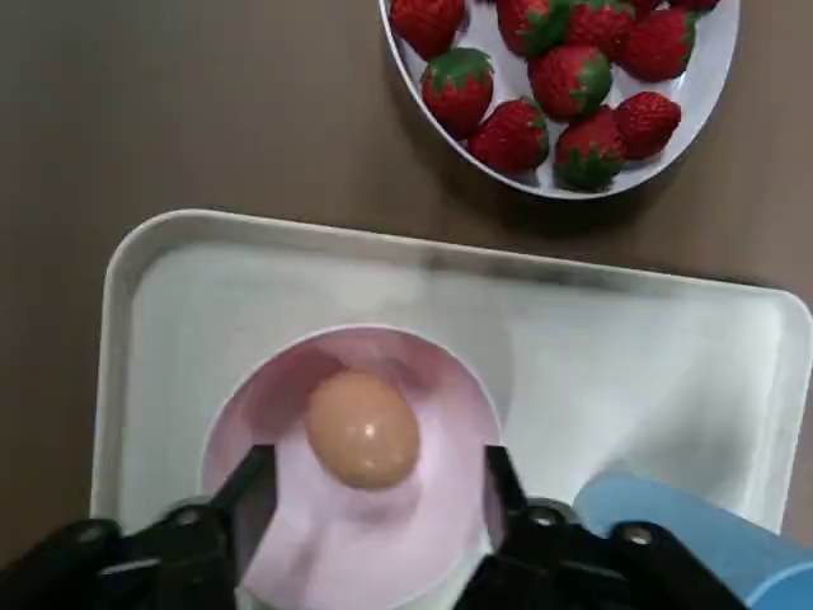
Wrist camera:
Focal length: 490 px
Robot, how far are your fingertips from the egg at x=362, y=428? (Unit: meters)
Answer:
About 0.018 m straight-line.
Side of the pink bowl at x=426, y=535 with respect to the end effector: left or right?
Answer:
Right.
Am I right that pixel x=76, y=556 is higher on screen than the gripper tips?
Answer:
No.
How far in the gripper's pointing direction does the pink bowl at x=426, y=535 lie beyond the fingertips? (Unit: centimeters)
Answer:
Close to 6.4 cm.
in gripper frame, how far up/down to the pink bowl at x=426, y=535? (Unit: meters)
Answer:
It's 0.061 m down in the gripper's frame.
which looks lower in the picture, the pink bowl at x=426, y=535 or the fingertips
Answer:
In the picture, the pink bowl at x=426, y=535 appears lower than the fingertips.
